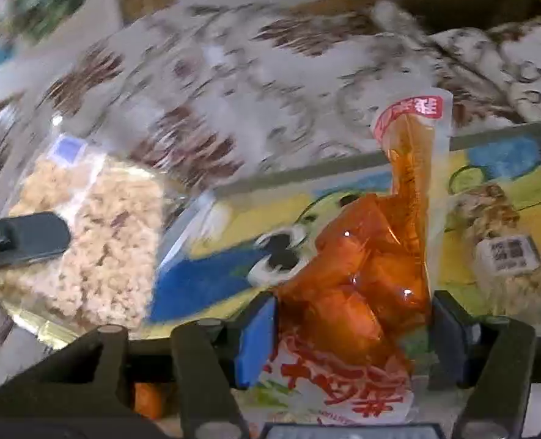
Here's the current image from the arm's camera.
What distance separates the point at (117, 292) from the camera?
19.4 cm

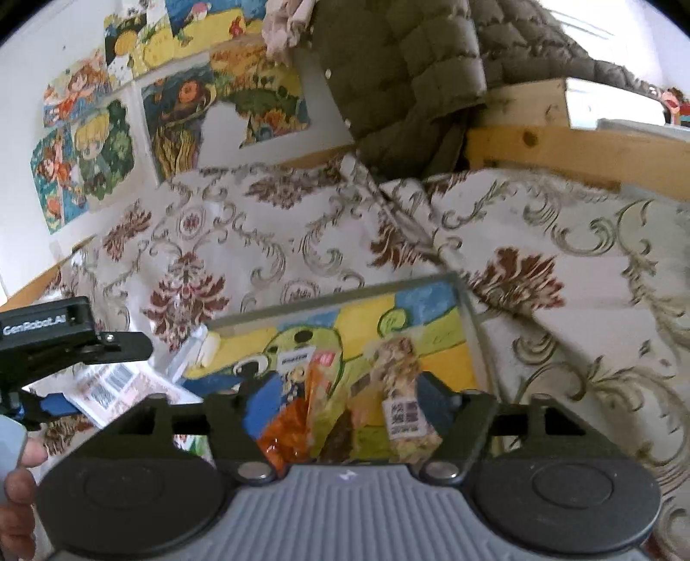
What distance separates the point at (425, 266) from the camera?
39.7 cm

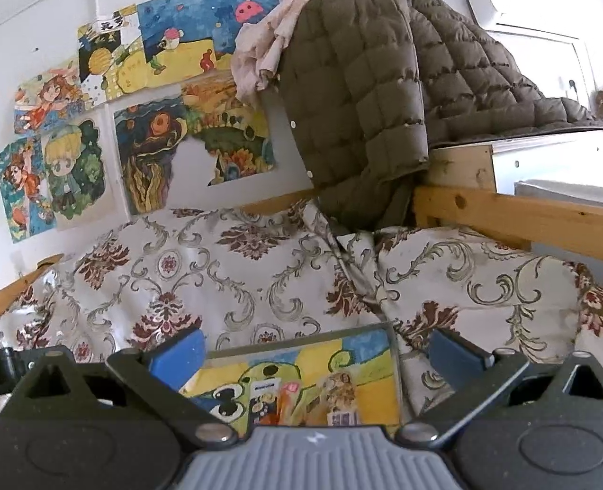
What distance separates the point at (457, 77) from the camera?
66.6 cm

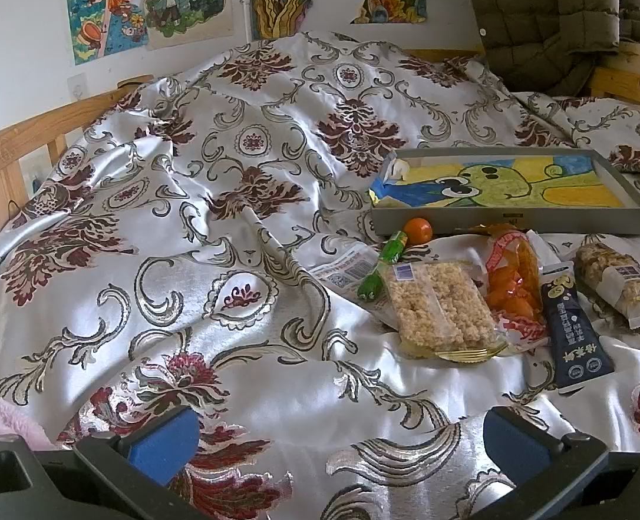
What distance separates the point at (339, 476) from the camera?
19.2 cm

